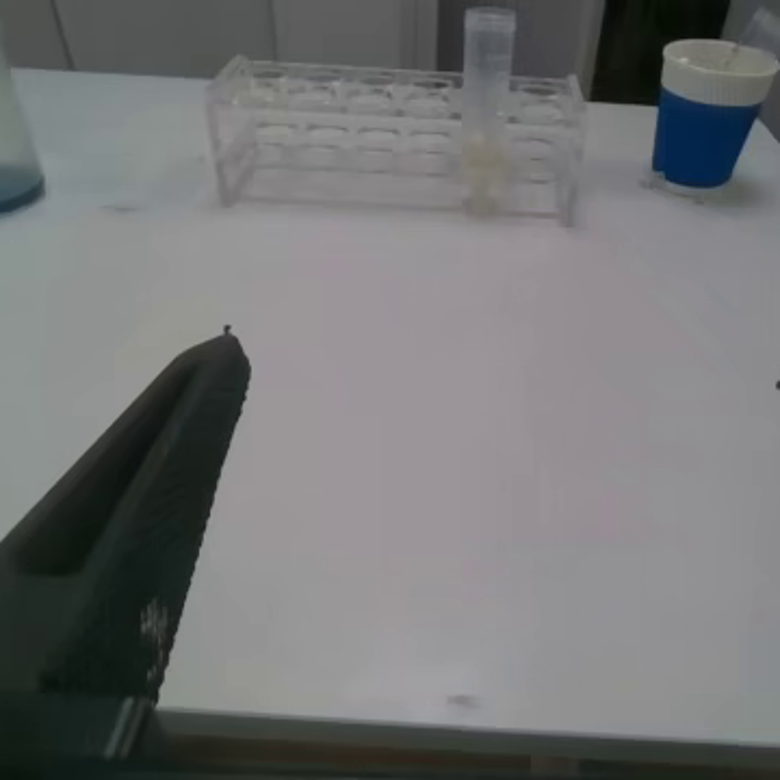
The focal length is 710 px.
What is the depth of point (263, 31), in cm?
129.4
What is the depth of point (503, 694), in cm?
22.9
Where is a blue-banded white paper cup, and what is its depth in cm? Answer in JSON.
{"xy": [718, 74], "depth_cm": 45.3}
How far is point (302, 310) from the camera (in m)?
0.387
